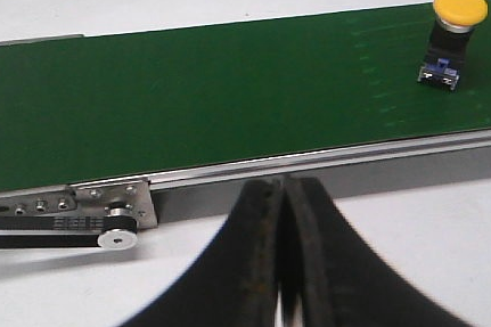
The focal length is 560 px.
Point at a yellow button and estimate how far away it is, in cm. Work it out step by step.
Position in the image: (458, 5)
Edges: (433, 6), (487, 6)
Span in pixels = 487 - 433 = 54 px
Actual span ≈ 3.7 cm
Distance from the camera = focal length · actual span / span in pixels = 560 · 3.7 / 54 = 38.4 cm
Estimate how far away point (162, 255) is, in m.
0.422
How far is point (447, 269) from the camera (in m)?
0.417
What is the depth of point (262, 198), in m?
0.107
